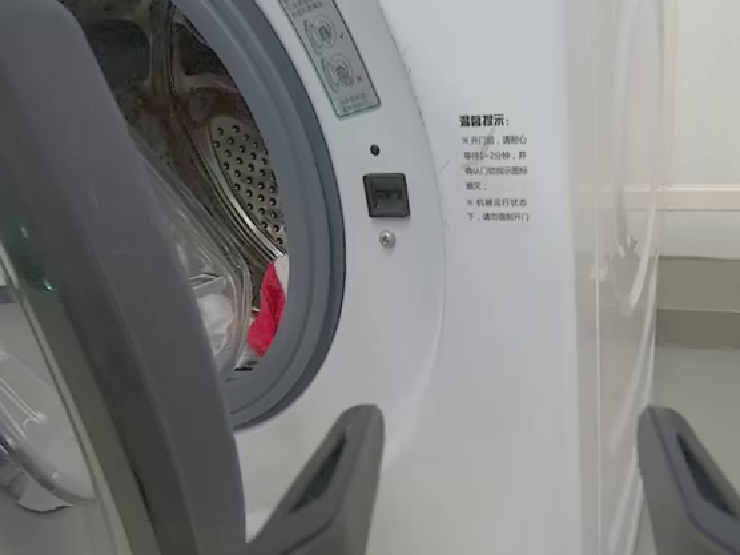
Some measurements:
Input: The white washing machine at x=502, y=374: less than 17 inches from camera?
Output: Yes.
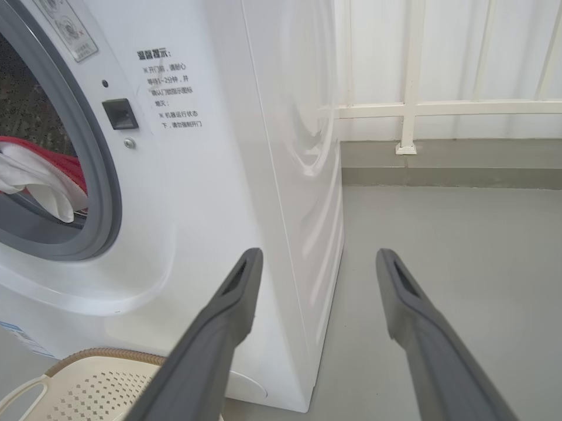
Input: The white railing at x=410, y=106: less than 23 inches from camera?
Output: No.
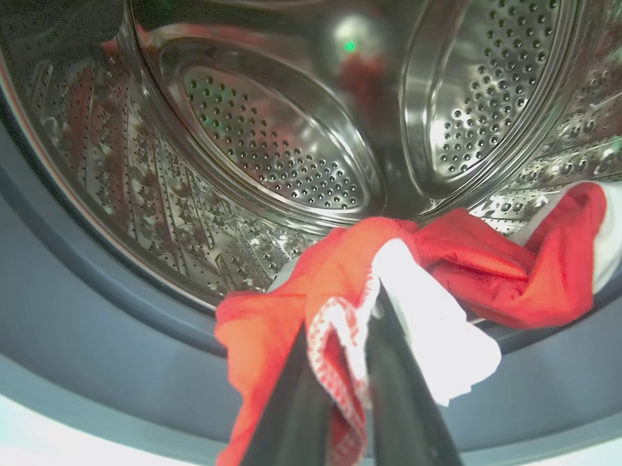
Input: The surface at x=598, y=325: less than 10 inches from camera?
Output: Yes.
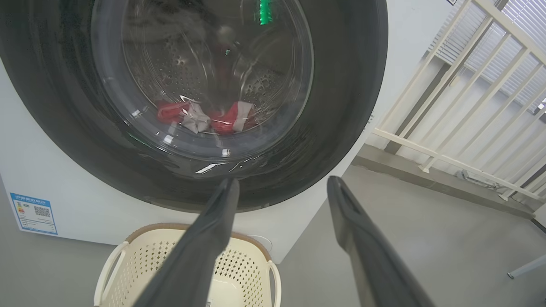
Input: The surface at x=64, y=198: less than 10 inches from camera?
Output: No.
